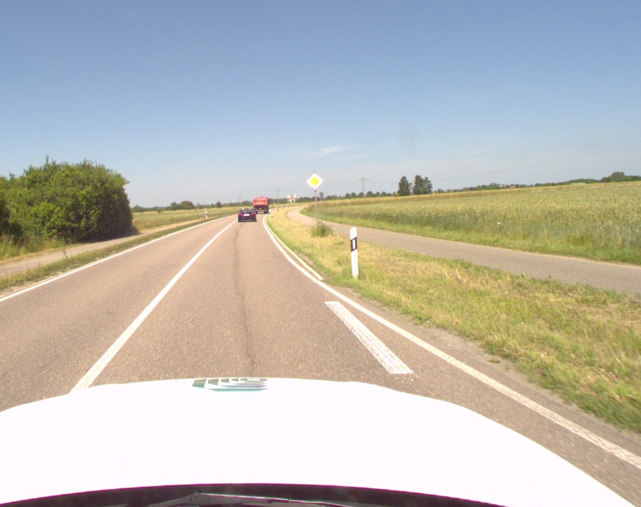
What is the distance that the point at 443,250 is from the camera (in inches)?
600

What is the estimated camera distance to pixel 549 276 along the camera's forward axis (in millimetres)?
9323

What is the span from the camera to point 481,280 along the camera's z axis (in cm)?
989

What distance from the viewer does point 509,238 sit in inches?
664

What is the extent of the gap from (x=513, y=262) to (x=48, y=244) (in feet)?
79.0

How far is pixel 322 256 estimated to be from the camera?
13.2 meters

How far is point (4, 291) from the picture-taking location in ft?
27.2

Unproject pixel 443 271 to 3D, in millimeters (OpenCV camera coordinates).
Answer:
(2534, 337, 10918)

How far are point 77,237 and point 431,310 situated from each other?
89.3ft

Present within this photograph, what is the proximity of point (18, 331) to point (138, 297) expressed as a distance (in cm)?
243

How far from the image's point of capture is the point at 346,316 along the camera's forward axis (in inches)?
265

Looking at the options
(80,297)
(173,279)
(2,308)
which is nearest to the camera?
(2,308)

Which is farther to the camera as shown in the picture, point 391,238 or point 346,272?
point 391,238

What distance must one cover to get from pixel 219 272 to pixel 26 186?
2402 centimetres

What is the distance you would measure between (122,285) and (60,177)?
23.9 metres

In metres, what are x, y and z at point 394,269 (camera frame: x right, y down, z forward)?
(1.64, 0.35, 11.83)

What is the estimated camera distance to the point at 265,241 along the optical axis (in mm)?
20008

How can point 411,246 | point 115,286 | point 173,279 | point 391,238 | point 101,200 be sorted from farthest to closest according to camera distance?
point 101,200
point 391,238
point 411,246
point 173,279
point 115,286

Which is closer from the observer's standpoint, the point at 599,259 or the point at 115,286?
the point at 115,286

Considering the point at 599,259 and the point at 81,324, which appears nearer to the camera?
the point at 81,324

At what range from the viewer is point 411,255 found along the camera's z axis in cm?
1364

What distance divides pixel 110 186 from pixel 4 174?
11.3 m

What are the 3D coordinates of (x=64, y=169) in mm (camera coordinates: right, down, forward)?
(-17976, -5676, 29168)
